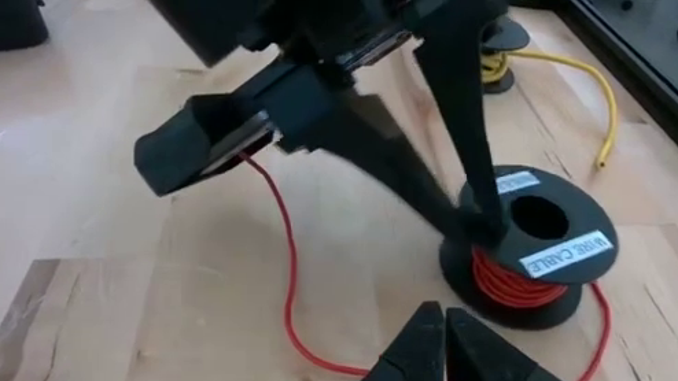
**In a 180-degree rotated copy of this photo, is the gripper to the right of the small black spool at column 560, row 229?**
yes

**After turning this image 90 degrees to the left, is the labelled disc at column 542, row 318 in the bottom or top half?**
top

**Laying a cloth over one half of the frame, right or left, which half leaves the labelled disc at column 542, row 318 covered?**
right

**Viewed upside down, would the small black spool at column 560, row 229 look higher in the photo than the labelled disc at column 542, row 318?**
no

